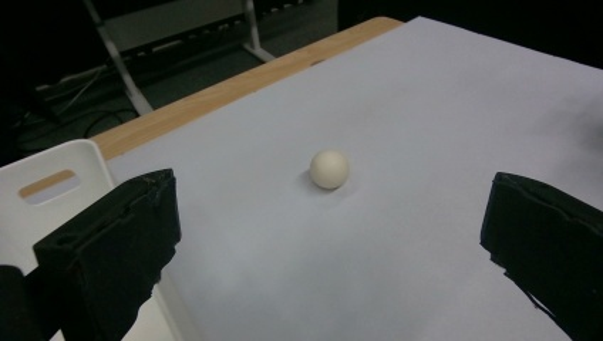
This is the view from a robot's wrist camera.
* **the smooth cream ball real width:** 3.8 centimeters.
